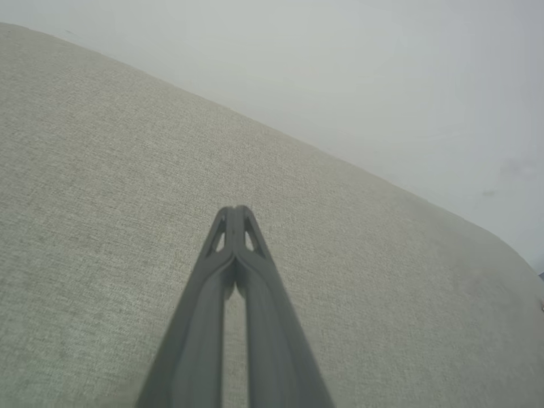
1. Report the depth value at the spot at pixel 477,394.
about 10.2 inches
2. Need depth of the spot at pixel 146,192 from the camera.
about 8.8 inches
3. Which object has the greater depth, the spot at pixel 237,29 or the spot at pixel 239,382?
the spot at pixel 237,29
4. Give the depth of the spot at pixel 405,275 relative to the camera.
about 12.5 inches
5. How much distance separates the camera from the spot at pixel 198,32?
about 20.9 inches
